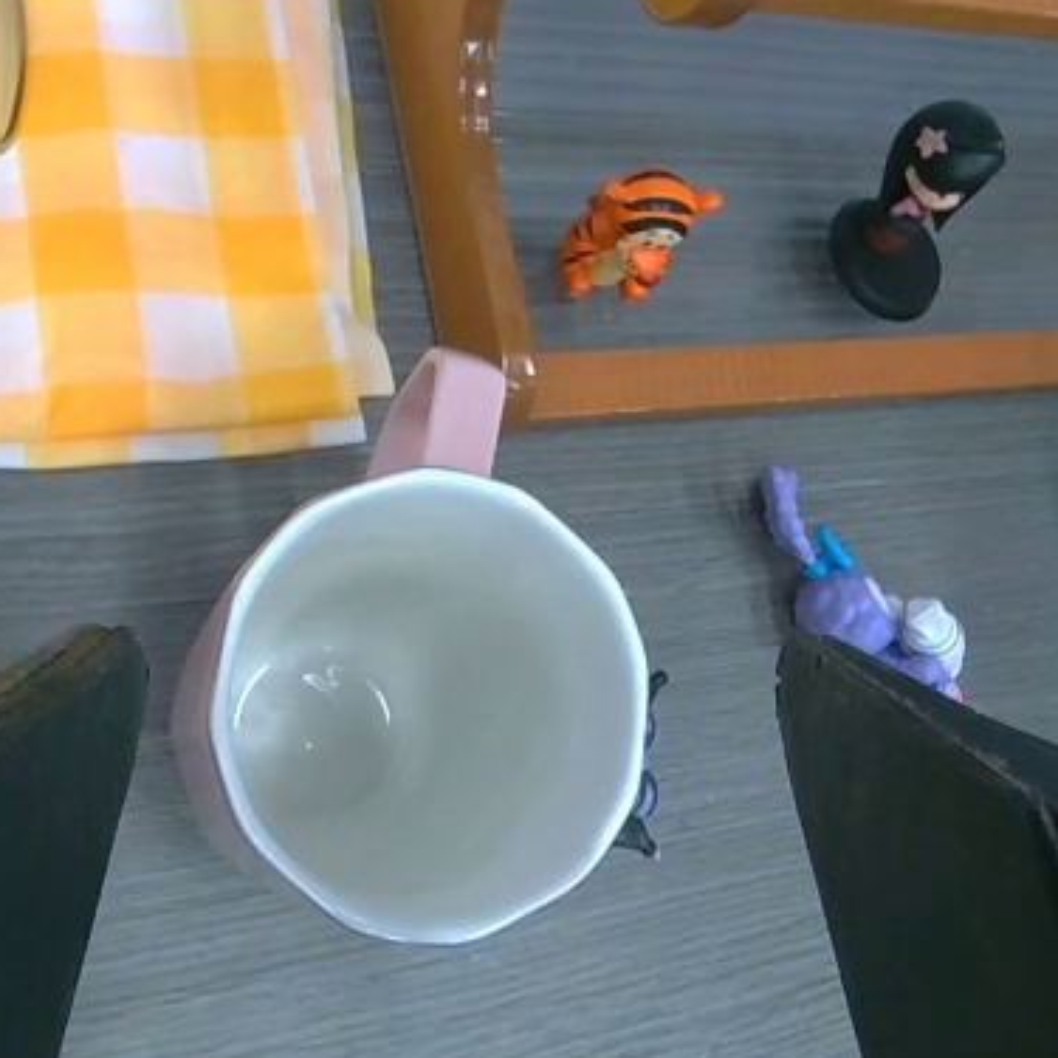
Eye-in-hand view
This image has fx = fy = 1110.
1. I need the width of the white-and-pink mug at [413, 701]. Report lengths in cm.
8.1 cm.
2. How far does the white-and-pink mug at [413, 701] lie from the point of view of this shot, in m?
0.283 m.
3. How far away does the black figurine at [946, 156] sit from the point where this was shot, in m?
0.338 m.
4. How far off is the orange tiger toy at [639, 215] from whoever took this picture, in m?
0.299 m.
